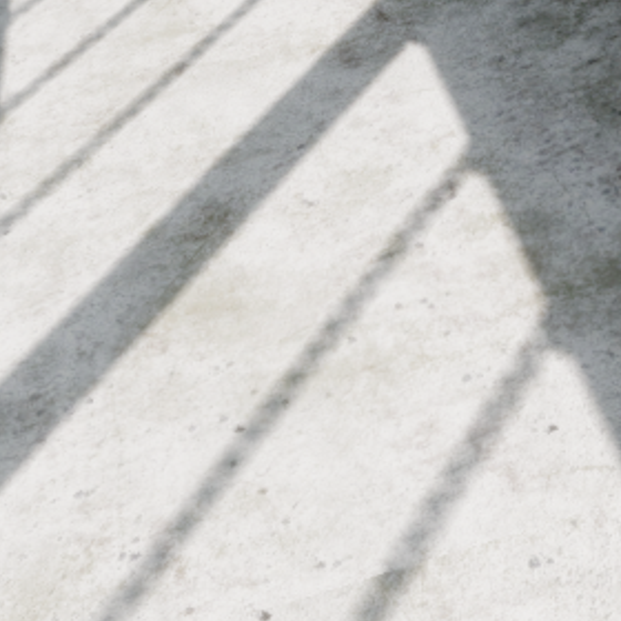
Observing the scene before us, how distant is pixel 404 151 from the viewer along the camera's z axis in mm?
2334

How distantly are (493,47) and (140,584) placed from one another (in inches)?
82.0

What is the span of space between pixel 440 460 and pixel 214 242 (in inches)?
41.2

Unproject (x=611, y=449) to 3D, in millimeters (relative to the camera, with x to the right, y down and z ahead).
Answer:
(695, 321, 1530)

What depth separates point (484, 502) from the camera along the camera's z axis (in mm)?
1537

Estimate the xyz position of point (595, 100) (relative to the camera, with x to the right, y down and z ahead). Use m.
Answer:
(0.93, -0.67, 2.26)

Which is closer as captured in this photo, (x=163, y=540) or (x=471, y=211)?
(x=163, y=540)

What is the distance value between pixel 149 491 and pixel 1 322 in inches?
32.9

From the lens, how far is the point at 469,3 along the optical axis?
2759mm

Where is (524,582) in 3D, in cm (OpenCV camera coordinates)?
(45, 58, 140)

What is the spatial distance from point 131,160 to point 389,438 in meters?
1.48

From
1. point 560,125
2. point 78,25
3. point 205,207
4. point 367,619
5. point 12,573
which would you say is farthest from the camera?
point 78,25

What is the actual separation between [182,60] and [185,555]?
2.02m

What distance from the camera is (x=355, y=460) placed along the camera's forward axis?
66.7 inches

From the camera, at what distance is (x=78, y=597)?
167 cm

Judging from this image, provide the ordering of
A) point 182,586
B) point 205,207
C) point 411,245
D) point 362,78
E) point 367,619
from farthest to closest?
point 362,78 → point 205,207 → point 411,245 → point 182,586 → point 367,619

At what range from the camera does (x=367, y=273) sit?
6.74ft

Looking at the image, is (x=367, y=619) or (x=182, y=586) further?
(x=182, y=586)

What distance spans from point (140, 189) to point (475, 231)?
3.80 ft

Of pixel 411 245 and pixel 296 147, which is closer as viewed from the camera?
pixel 411 245

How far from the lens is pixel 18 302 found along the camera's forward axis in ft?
7.71

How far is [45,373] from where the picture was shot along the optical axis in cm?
214

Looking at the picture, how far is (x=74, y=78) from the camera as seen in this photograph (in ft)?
10.1
